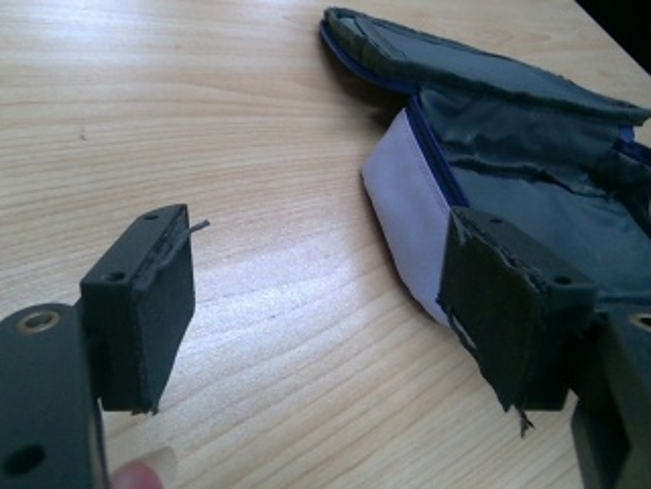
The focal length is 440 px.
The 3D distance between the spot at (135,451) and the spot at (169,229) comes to 7.3 cm.
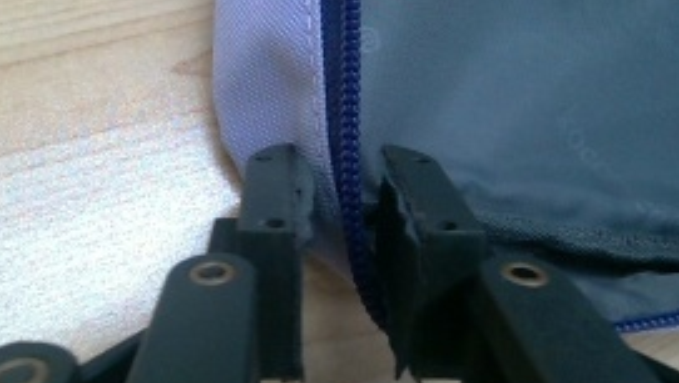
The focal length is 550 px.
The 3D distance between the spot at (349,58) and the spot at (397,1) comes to 4.2 cm.
